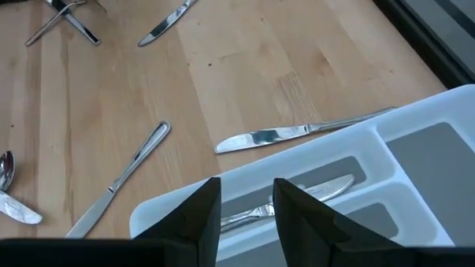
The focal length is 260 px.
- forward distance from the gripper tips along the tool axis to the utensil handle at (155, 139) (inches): 9
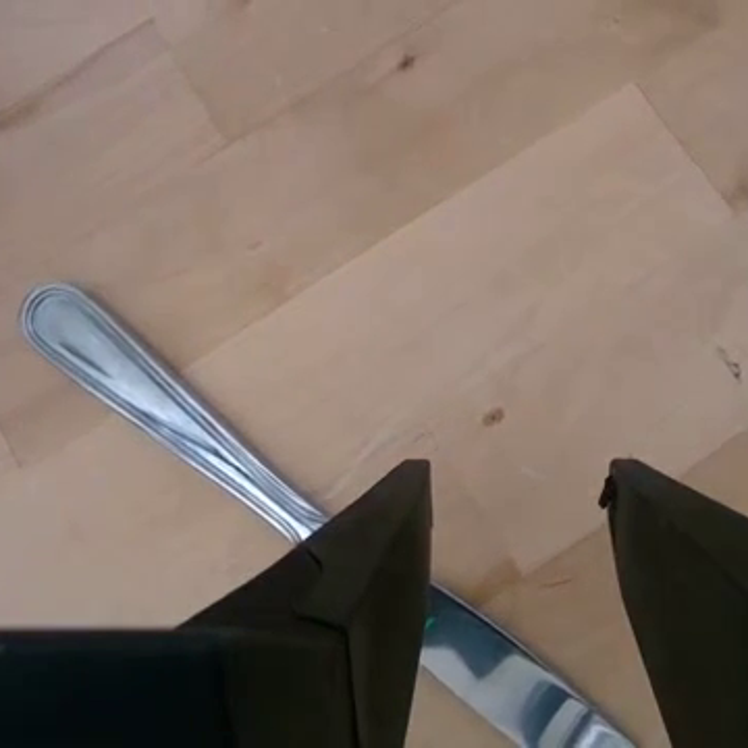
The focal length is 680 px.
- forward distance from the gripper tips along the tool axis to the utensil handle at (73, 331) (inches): 3
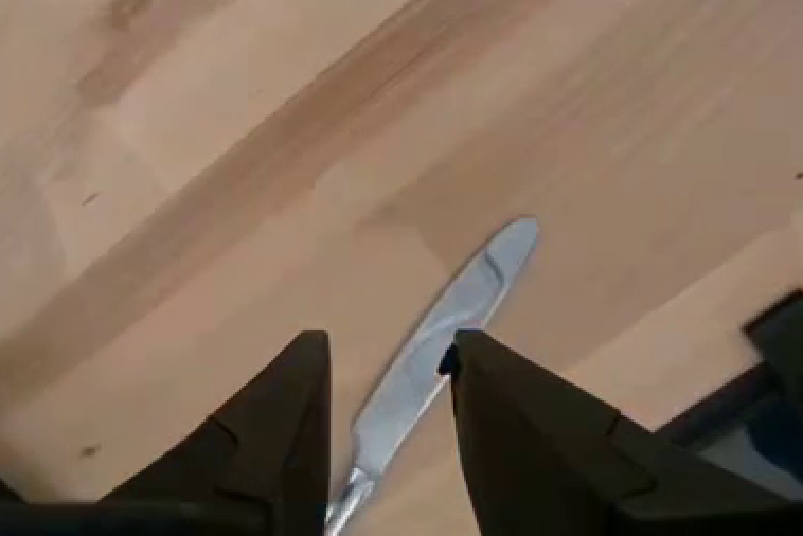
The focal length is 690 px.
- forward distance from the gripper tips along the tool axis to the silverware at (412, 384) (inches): 5
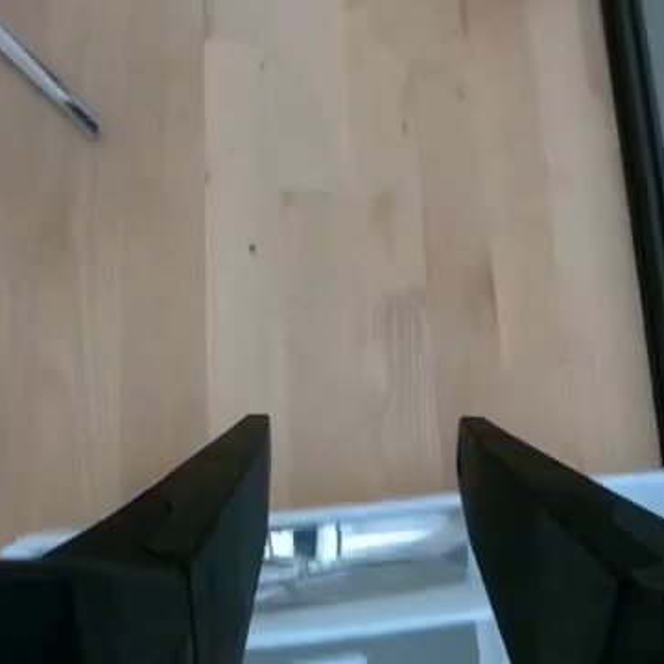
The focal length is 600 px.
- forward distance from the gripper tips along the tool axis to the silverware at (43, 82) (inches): 11
